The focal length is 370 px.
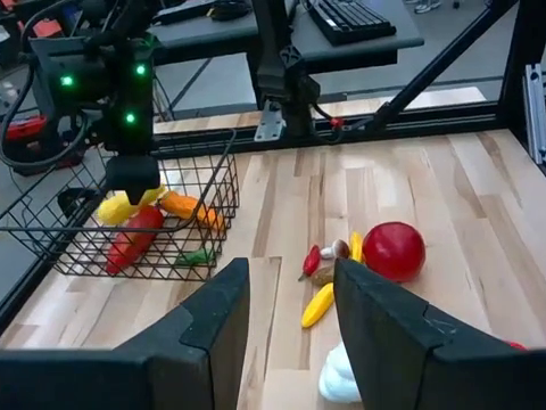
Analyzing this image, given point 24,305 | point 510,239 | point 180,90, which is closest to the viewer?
point 510,239

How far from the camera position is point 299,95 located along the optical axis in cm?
63.8

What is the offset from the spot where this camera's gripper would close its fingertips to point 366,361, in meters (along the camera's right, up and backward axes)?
(0.015, -0.015, 0.028)

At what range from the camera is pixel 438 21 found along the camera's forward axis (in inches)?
143.29

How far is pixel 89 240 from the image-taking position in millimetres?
565

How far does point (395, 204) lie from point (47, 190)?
260.9cm

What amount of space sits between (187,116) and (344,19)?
213.9 cm

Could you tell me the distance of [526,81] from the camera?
571 millimetres

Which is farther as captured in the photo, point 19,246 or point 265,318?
point 19,246

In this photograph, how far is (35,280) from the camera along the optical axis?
0.522 metres

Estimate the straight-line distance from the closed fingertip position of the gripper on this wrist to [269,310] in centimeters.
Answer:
33.4

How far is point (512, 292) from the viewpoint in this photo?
39.7 cm

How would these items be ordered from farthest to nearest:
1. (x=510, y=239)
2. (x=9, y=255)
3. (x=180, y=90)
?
(x=180, y=90)
(x=9, y=255)
(x=510, y=239)

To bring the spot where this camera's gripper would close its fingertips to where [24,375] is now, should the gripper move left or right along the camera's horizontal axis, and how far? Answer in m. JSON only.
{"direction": "left", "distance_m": 0.030}

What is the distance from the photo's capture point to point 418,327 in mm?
66

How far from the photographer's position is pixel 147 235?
542 mm

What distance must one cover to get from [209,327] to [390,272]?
1.225 feet

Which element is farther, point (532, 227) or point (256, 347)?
point (532, 227)

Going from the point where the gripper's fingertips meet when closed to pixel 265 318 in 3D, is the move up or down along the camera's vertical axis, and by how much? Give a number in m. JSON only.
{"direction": "down", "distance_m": 0.109}

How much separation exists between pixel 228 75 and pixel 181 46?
8.850 ft

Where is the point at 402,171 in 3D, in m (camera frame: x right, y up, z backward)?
(0.204, 0.053, -0.592)

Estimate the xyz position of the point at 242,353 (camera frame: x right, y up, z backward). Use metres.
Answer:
(-0.008, -0.037, -0.091)

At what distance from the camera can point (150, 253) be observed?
1.762 feet

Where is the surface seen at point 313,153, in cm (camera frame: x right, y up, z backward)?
(7.3, 9.5, -68.0)

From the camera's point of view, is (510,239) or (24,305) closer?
(510,239)

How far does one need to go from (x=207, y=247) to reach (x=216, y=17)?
2.527 feet

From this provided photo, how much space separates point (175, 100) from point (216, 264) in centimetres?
299.9
